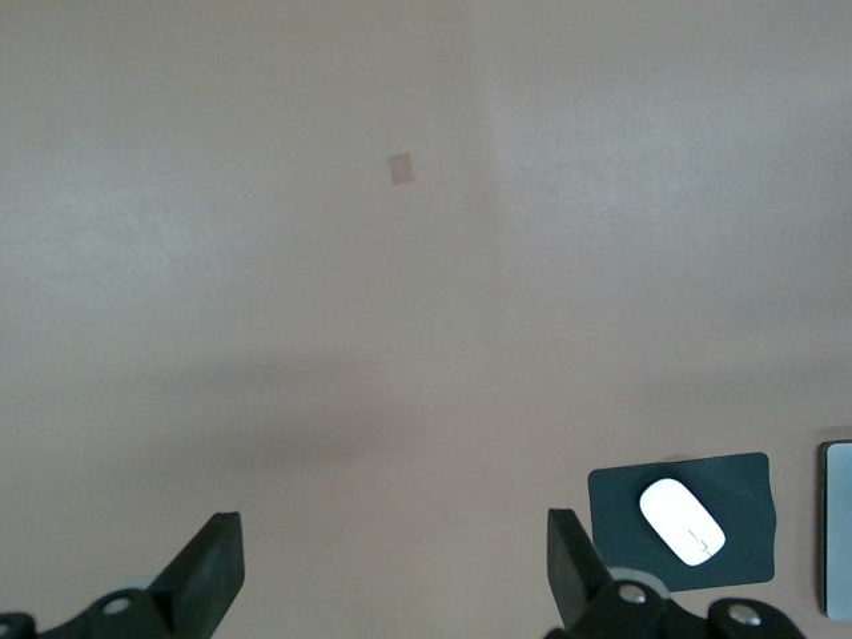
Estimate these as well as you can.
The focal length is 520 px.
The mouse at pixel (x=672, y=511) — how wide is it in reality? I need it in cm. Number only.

5.6

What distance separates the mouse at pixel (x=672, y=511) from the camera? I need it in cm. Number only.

56.5

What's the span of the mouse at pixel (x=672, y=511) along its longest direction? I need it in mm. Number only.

107

